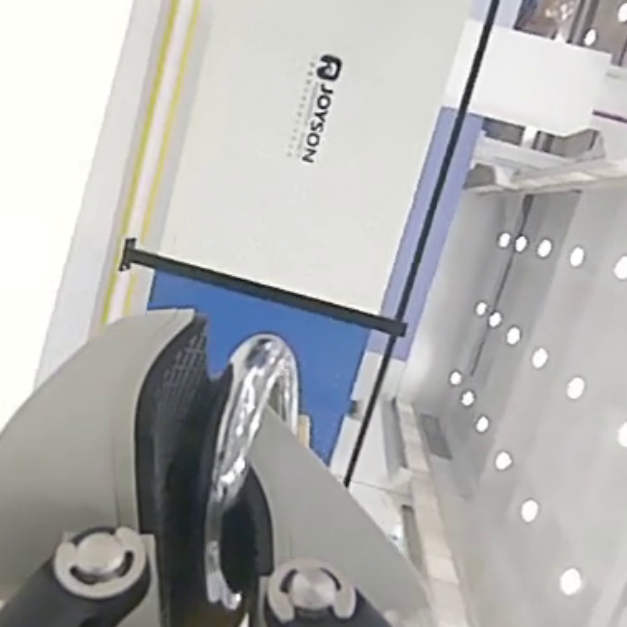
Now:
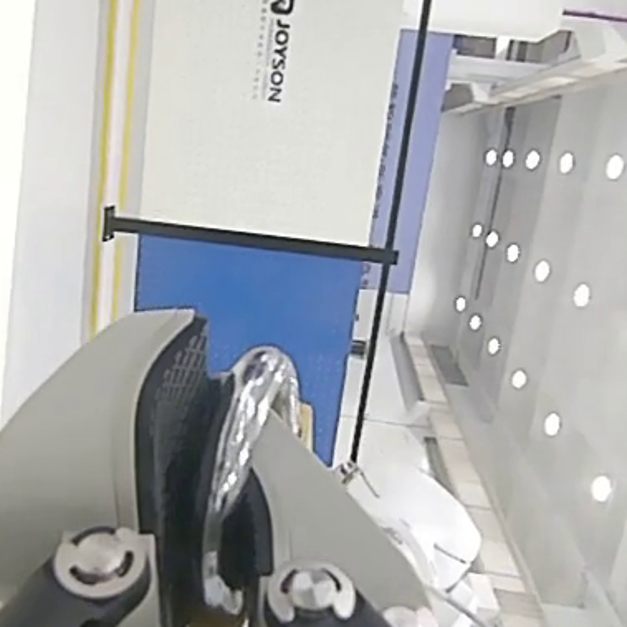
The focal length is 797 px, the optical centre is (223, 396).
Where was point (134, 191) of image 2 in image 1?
[157, 227]
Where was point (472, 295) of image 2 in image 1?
[468, 371]
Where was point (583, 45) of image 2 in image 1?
[608, 146]
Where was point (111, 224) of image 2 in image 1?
[129, 255]
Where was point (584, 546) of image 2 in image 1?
out of view
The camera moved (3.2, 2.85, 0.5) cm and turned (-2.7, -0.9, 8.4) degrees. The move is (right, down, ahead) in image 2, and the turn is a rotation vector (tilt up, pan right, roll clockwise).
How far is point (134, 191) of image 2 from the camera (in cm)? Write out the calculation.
In image 1: (157, 227)
Lens distortion: small
Corrected for the turn = (157, 227) rotated by (2.7, 0.9, -8.4) degrees = (142, 198)
Shift in x = 142 - 134 = 8 px, too small to triangulate
Depth ≈ 313.3 cm
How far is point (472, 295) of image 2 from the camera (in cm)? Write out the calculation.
In image 1: (468, 371)
Lens distortion: small
Corrected for the turn = (468, 371) rotated by (2.7, 0.9, -8.4) degrees = (474, 296)
Shift in x = 474 - 472 = 2 px, too small to triangulate
Depth ≈ 1210.5 cm
